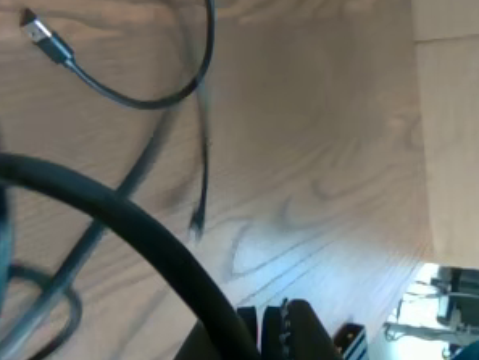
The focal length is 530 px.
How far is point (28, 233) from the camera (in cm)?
30.8
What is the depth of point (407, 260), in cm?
85.2
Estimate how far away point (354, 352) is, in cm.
64.1
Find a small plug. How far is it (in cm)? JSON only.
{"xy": [42, 37], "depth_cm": 31.5}
